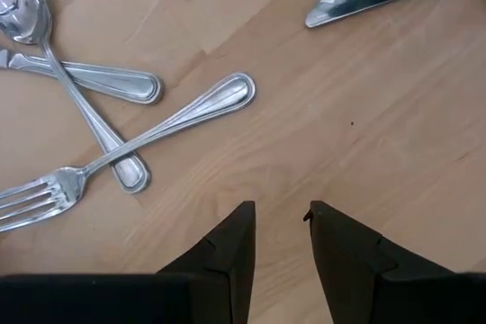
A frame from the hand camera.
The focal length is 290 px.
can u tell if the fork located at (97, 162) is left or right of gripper Left
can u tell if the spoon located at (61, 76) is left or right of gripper Left
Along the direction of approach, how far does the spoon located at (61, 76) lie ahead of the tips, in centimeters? 10.0 centimeters
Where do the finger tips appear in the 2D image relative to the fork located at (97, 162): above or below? Below
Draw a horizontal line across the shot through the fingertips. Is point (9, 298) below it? Yes
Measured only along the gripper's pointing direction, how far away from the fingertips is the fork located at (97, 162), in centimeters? 7.7 centimeters
